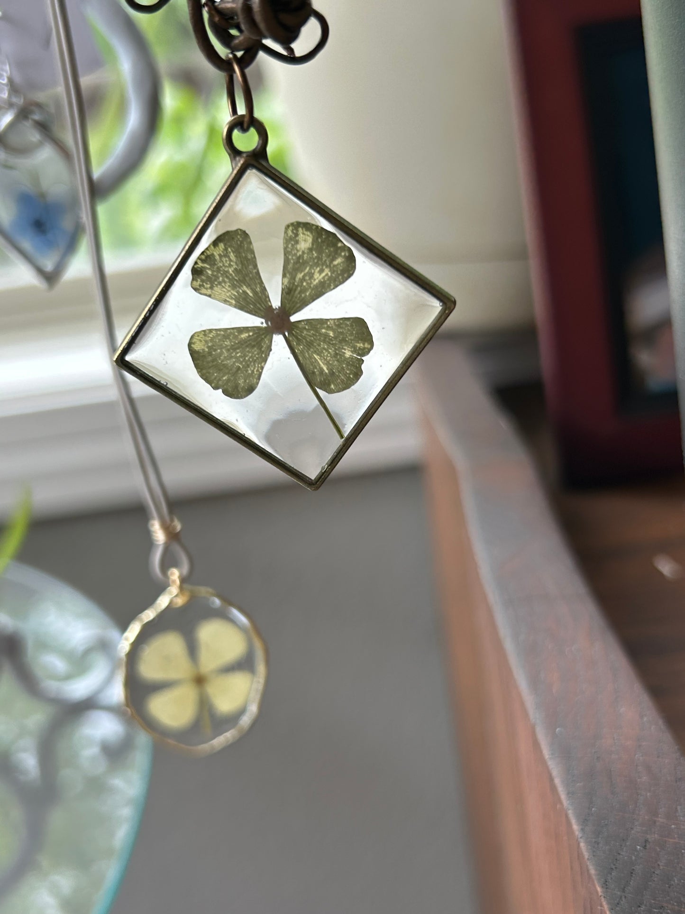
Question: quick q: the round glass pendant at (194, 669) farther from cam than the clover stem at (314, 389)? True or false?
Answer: true

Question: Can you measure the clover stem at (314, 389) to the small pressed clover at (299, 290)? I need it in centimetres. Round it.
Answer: 1 centimetre

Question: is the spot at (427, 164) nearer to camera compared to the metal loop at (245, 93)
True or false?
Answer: false

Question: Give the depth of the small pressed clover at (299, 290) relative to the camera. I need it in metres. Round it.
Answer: 0.15 metres

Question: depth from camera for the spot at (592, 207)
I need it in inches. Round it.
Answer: 9 inches

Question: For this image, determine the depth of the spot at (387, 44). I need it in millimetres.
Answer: 245 millimetres

